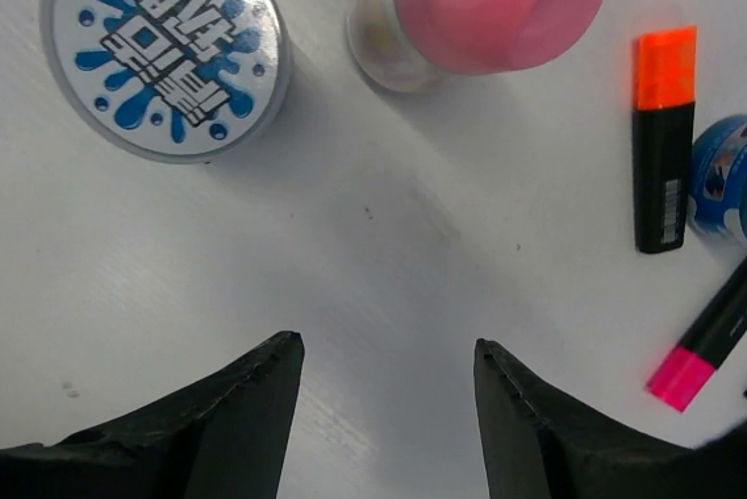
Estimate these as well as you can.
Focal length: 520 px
- the orange-capped highlighter located at (666, 54) horizontal offset from tool tip: 12.0 centimetres right
- TCP approach distance the pink bottle located at (421, 25): 3.8 centimetres
- sideways move to the pink bottle located at (421, 25): 0.9 centimetres right
